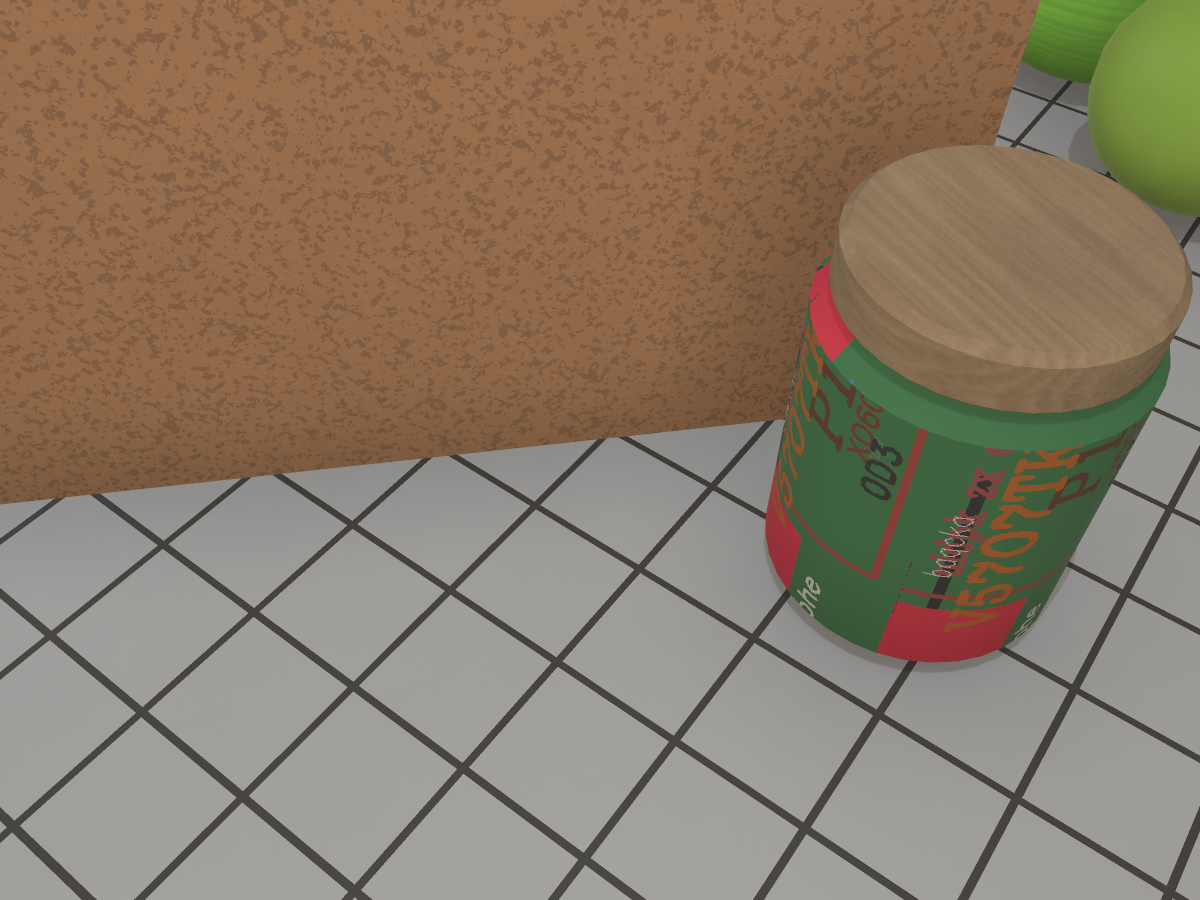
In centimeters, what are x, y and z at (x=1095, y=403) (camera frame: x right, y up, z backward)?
(8.8, 0.8, -20.4)

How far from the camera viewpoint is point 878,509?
0.758 feet

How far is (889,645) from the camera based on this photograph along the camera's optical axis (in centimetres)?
26.0

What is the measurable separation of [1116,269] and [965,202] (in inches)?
1.21

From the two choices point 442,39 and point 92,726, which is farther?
point 92,726

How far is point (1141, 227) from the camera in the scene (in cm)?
21.8

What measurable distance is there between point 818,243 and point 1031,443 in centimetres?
8.6

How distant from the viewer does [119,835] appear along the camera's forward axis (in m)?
0.239

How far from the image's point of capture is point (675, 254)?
26.9 centimetres

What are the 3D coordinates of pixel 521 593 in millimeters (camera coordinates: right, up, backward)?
(-19, -35, -280)

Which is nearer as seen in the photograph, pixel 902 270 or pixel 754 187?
pixel 902 270

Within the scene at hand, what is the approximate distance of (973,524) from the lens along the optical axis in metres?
0.224

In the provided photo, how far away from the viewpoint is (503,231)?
25.6 centimetres

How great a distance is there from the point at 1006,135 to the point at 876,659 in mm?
231

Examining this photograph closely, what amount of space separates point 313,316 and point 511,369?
0.051 meters

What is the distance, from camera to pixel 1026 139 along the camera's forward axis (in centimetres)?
41.1

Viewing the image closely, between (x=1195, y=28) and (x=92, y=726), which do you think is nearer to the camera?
(x=92, y=726)

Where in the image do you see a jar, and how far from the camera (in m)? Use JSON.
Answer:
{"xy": [967, 394], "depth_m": 0.203}
